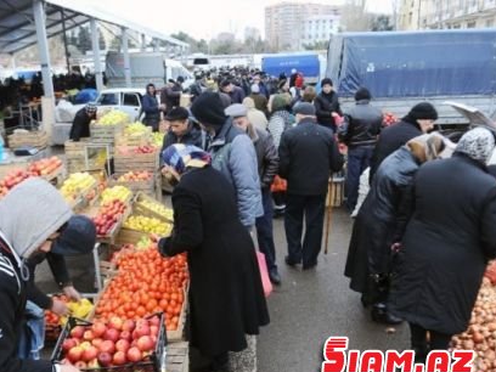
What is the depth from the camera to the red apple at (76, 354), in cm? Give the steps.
Edge pixels: (75, 345), (75, 363)
True size parallel to the image plane: about 9.6 cm
Apparent size = 363 - 345 = 18 px
Focal length: about 480 px
Depth = focal length * true size / apparent size = 480 * 9.6 / 18 = 256.0 cm
